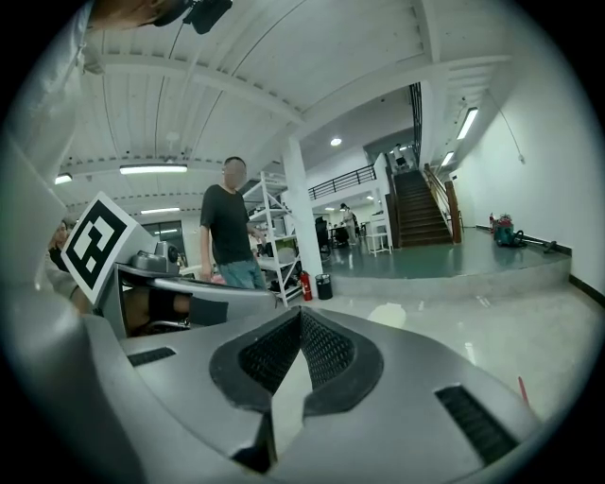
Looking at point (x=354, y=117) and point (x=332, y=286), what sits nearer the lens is point (x=332, y=286).
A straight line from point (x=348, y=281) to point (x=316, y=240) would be 2.6ft long.
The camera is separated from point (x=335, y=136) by 19.4ft.
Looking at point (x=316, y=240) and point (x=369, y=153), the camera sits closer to point (x=316, y=240).
